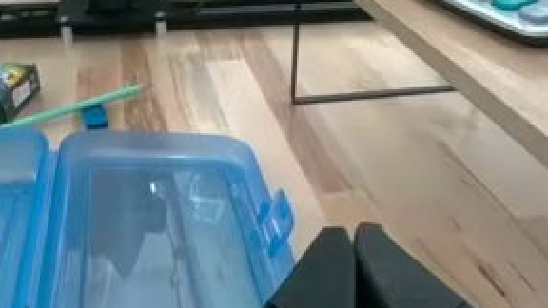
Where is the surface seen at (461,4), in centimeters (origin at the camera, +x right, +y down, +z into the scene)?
(10.3, -8.2, 33.8)

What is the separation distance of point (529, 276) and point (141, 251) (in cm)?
24.2

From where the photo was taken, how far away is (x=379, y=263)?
87 millimetres

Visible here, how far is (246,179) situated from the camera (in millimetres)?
452

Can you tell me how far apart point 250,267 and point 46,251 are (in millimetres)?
118

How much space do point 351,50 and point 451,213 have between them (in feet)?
1.066

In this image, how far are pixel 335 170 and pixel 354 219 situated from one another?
65 millimetres

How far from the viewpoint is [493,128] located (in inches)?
21.76

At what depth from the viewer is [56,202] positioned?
1.282 feet

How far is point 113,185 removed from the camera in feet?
1.466

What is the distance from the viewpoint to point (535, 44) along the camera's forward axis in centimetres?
30.5

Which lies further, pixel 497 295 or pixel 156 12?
pixel 156 12

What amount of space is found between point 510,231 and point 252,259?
18.0 centimetres

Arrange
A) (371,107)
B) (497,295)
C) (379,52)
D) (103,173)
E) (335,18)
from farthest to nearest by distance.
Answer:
(335,18), (379,52), (371,107), (103,173), (497,295)

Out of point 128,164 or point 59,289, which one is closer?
point 59,289

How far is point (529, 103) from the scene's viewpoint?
0.827 ft

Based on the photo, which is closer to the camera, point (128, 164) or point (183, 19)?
point (128, 164)

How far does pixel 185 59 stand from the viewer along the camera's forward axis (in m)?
0.670

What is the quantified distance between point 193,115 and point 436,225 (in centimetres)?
24.4

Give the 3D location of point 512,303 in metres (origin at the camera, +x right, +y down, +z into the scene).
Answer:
(0.139, 0.087, 0.357)

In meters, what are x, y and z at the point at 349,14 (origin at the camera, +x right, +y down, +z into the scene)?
(0.099, -0.183, 0.806)

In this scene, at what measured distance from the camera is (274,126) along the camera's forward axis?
1.787 ft

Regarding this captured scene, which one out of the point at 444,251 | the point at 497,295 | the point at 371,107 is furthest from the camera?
the point at 371,107
